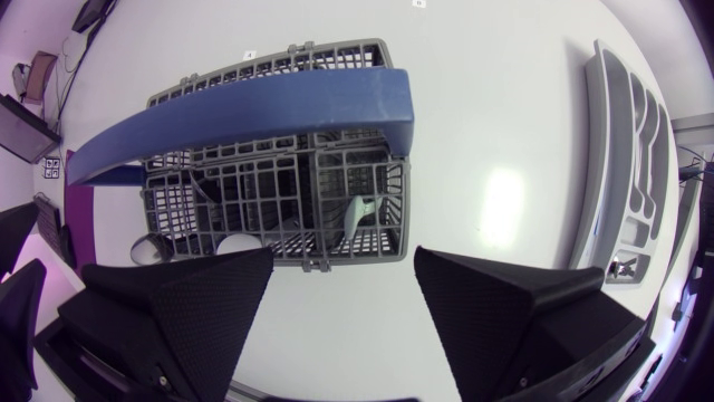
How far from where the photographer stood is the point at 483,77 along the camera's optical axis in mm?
253

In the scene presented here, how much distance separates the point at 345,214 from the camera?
155 millimetres

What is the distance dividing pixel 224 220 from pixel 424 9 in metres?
0.330

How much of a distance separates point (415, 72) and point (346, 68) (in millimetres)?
237

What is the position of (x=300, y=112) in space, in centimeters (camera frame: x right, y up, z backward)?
(-1.2, 2.0, -6.3)

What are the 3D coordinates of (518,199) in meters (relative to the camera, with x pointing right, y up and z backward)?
(0.204, -0.013, -0.253)

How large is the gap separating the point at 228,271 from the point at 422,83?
0.893 feet

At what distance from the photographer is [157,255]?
0.525 feet

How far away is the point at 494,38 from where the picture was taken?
0.815 ft

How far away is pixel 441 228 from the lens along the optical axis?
0.265 metres

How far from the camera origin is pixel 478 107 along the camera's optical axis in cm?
25.6

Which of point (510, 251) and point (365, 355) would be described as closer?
point (510, 251)

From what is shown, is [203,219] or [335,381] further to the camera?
[335,381]

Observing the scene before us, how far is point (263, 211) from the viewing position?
6.44 inches

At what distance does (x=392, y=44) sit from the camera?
26.5cm

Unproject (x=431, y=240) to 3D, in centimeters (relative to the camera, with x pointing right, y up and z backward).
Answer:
(9.4, -5.8, -26.7)

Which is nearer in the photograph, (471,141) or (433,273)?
(433,273)

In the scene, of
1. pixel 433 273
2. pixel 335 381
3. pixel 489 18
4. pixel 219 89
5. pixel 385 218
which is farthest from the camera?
pixel 335 381

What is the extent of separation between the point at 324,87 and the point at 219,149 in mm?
130

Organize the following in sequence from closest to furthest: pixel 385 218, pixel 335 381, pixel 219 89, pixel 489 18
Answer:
pixel 219 89, pixel 385 218, pixel 489 18, pixel 335 381

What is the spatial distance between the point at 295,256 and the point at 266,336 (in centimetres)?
22.1

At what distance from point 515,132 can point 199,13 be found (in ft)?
1.654

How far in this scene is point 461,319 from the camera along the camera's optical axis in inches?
2.64
